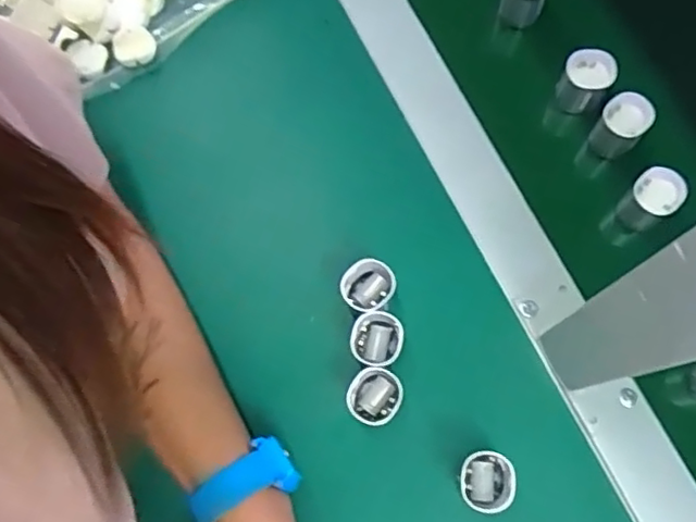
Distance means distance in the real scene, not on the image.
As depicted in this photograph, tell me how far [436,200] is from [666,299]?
8.70 inches

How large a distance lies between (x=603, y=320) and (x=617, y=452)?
0.140 meters

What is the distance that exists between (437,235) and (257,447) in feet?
0.553

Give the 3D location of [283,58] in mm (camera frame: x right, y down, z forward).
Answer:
(-45, -141, 467)

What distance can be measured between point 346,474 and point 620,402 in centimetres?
16.5

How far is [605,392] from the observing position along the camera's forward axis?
386 millimetres

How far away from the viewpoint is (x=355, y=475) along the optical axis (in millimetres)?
391

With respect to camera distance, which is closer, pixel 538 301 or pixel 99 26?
pixel 538 301

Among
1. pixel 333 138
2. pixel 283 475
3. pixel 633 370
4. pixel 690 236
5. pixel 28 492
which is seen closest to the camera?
pixel 690 236

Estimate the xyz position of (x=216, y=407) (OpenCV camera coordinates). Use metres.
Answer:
(-0.071, 0.079, 0.367)

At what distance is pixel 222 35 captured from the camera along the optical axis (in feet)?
1.554

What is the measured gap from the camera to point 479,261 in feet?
1.360

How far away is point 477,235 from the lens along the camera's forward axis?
42.6 centimetres

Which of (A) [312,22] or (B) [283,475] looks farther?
(A) [312,22]

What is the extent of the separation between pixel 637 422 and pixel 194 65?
36.9 centimetres

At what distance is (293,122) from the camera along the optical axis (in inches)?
17.92

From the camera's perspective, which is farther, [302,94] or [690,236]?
[302,94]

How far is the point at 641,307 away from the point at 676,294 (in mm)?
27

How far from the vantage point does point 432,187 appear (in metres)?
0.432

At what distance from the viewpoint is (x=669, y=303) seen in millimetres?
219

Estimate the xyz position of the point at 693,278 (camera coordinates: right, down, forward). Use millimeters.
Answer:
(105, 5, 199)

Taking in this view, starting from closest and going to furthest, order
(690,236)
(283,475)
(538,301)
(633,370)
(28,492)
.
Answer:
(690,236)
(28,492)
(633,370)
(283,475)
(538,301)

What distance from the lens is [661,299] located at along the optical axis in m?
0.223
